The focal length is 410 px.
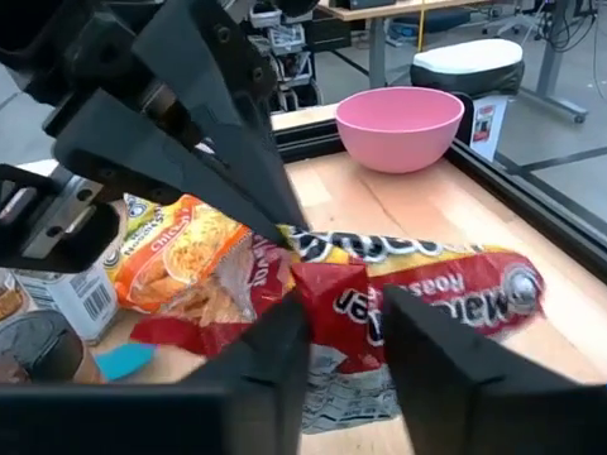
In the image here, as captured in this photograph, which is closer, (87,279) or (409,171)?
(87,279)

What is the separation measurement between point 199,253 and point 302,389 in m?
0.277

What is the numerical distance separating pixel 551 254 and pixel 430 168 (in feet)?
0.603

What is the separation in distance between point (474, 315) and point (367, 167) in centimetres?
40.1

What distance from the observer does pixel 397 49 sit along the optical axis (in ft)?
10.130

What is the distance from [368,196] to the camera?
46.8 centimetres

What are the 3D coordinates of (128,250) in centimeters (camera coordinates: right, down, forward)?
(-15.1, 2.0, 35.4)

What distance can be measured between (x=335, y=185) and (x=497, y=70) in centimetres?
146.0

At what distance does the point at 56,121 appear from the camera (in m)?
0.145

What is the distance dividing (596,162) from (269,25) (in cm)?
175.7

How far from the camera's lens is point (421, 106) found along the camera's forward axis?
0.521 meters

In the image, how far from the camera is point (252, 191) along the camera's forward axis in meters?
0.130

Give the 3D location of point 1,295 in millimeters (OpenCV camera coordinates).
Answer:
(-259, 58, 349)

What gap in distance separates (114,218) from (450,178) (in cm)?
39.2

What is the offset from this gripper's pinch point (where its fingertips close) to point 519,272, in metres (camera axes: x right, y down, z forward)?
(0.052, -0.006, 0.010)

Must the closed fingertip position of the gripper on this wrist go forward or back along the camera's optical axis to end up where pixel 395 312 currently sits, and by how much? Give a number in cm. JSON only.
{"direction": "back", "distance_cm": 1.9}

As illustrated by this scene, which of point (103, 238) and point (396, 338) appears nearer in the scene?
point (396, 338)

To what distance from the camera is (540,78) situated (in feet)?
8.714

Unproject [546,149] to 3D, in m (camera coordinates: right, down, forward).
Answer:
(1.327, -0.424, 2.222)

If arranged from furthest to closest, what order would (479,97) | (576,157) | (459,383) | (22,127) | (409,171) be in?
(22,127) → (576,157) → (479,97) → (409,171) → (459,383)

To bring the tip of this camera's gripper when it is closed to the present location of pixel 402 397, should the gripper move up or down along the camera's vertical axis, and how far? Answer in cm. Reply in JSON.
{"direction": "down", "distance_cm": 1.7}

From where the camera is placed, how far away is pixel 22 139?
2.908 m

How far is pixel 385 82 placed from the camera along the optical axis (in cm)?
244.8

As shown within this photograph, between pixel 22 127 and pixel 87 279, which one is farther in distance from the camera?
pixel 22 127

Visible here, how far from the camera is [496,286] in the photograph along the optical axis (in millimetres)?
115

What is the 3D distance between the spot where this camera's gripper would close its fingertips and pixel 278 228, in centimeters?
3.2

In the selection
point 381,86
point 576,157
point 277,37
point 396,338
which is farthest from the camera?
point 381,86
